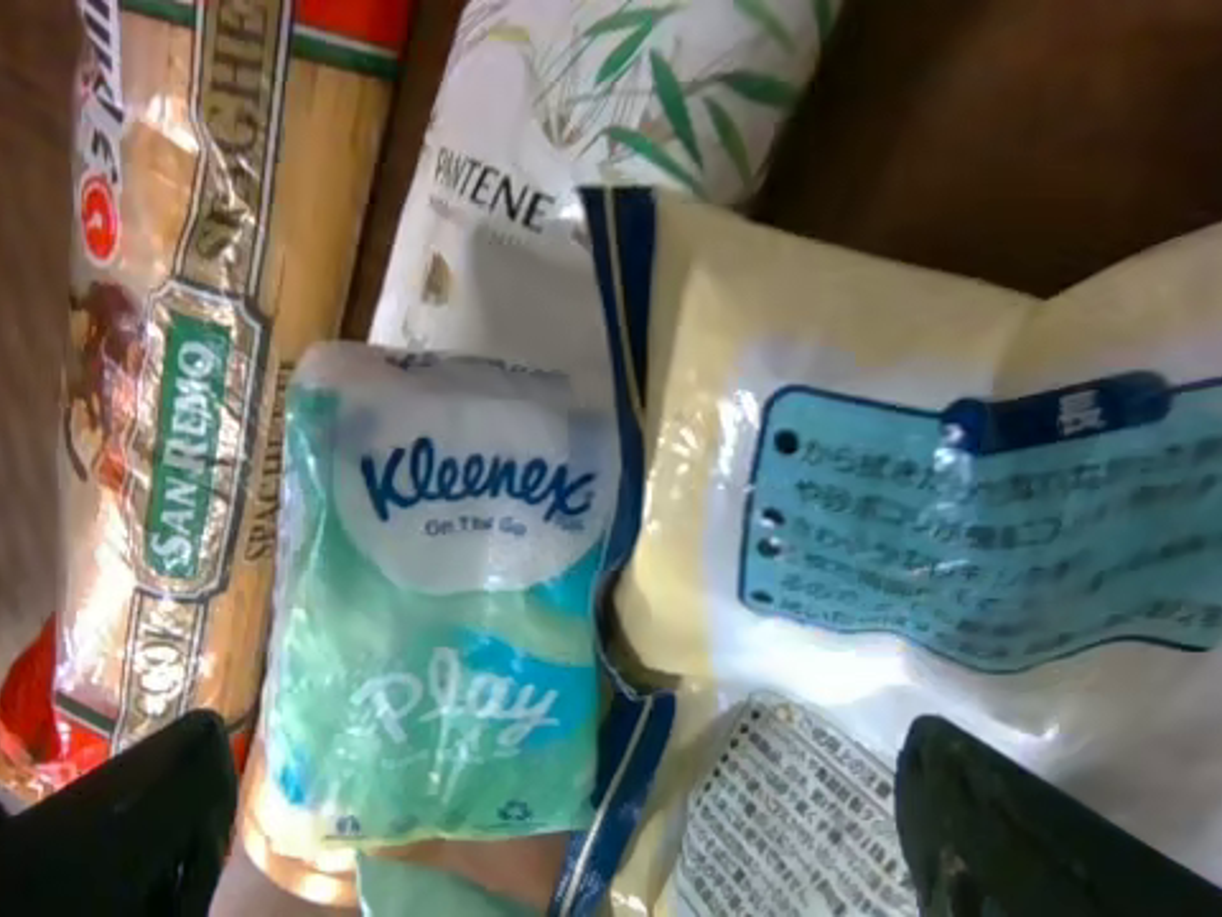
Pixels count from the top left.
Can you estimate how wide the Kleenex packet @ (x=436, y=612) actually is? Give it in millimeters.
44 millimeters.

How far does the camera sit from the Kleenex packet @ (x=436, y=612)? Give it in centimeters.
10.8 centimeters.

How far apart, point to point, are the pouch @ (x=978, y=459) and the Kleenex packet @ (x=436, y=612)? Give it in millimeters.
67 millimeters.

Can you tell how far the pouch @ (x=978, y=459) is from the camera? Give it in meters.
0.082 meters.

